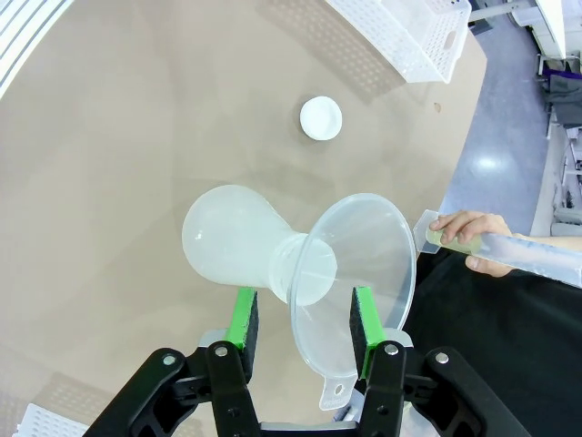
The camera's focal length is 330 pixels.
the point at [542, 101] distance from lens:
2.722 meters.
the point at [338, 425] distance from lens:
0.078 meters.
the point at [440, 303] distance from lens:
0.519 meters.
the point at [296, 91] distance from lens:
0.371 meters.
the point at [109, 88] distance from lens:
0.272 meters.
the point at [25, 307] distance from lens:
0.250 meters.
